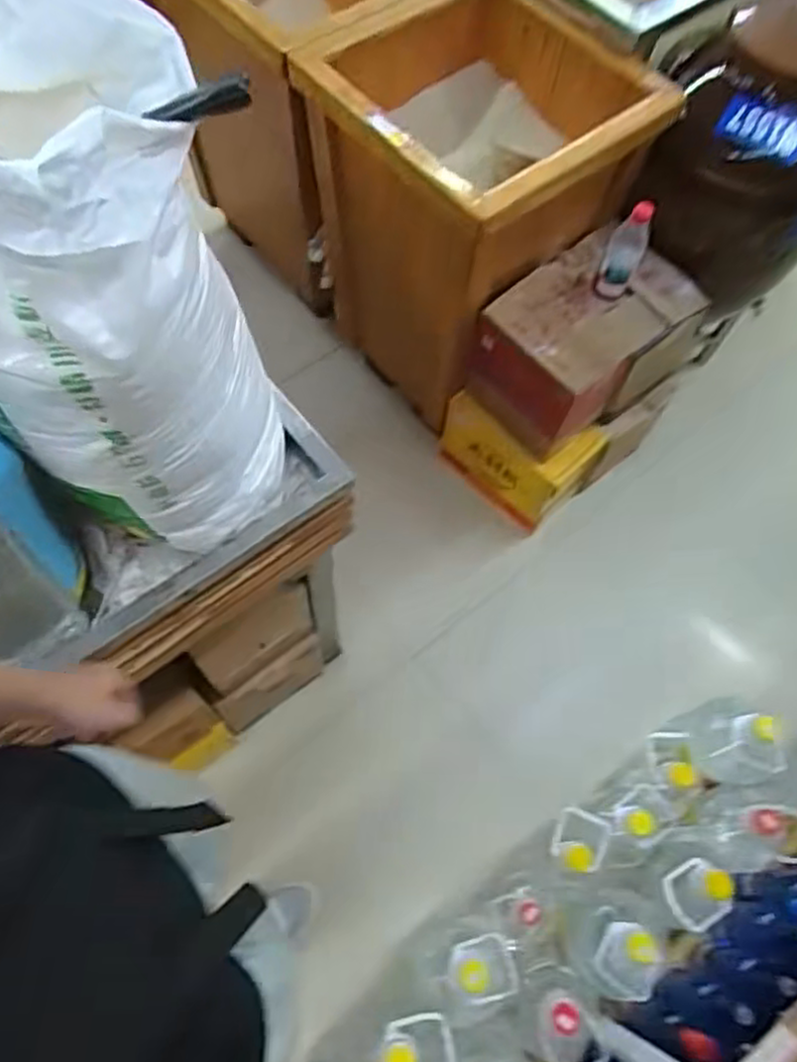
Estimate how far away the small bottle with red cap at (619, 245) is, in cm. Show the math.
Endpoints: (649, 200), (600, 298)
Physical span ≈ 20.8 cm
Span in pixels = sqrt((649 - 600)^2 + (298 - 200)^2) = 110 px
Focal length ≈ 720 px
Depth = focal length * physical span / span in pixels = 720 * 20.8 / 110 = 136.1 cm
